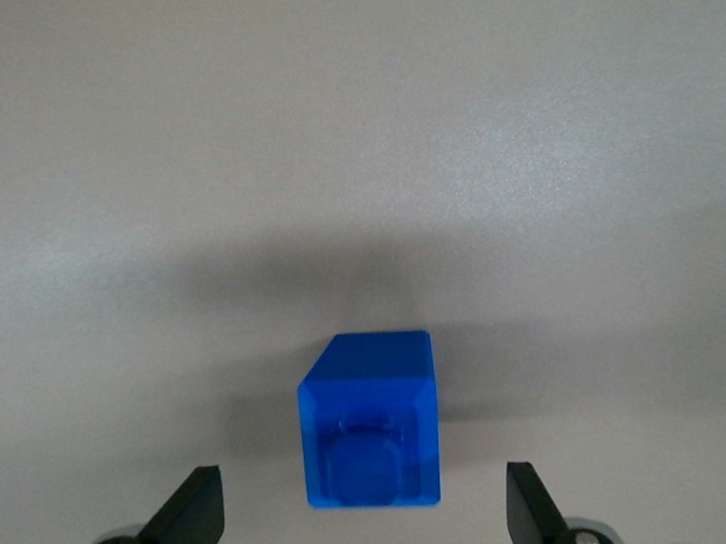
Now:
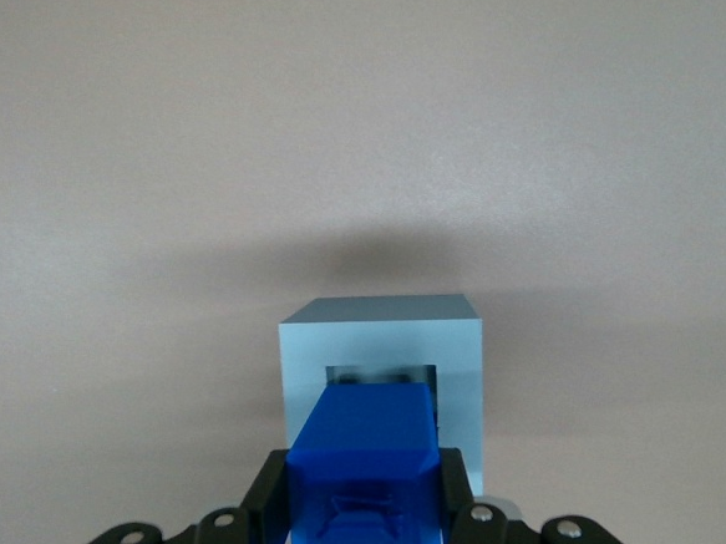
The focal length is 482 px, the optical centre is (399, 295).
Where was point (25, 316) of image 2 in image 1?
[458, 222]
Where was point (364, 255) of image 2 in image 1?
out of view
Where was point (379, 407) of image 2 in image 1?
moved
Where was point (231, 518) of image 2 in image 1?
on the gripper
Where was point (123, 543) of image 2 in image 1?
on the gripper
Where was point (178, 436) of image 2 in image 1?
[672, 376]
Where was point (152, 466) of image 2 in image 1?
[631, 421]
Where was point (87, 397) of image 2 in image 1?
[543, 332]
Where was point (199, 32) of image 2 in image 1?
out of view
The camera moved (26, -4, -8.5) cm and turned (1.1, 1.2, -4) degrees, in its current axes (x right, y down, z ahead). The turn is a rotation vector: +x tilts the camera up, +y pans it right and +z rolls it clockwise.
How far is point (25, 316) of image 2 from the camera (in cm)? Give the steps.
Match in image 1: (458, 222)
Lens distortion: small
With the camera's turn undone = (458, 222) rotated by (-1.1, -1.2, 4) degrees = (452, 236)
Disparity in x = 452 − 25 = 427 px
Pixels from centre = 452 − 399 = 53 px
Depth = (focal length × move right − pixels from centre × move ahead) / disparity = (482 × 26 − 53 × (-8.5)) / 427 = (12532 − (-450.5)) / 427 = 12982.5 / 427 = 30.4 cm
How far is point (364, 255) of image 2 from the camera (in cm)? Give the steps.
Match in image 1: out of view, so can't triangulate
Depth by eye ≈ 28.9 cm
